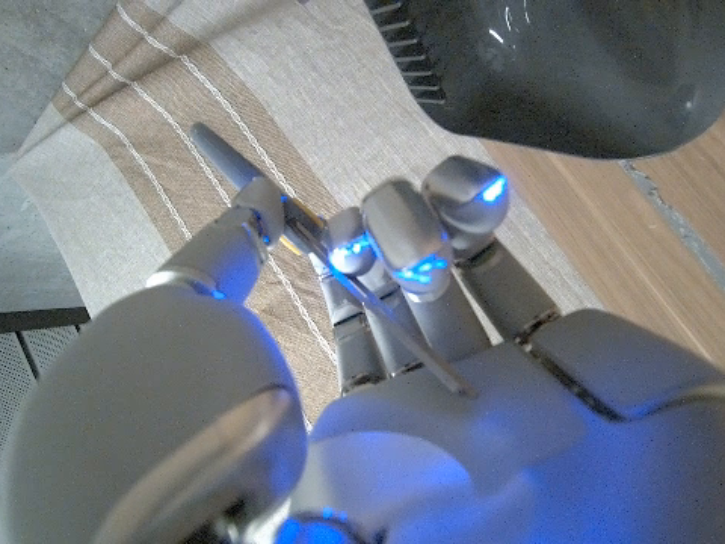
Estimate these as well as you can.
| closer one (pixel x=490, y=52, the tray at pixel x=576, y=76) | the tray at pixel x=576, y=76 |
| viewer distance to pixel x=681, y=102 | 164 millimetres |
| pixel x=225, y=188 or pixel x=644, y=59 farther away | pixel x=225, y=188 |
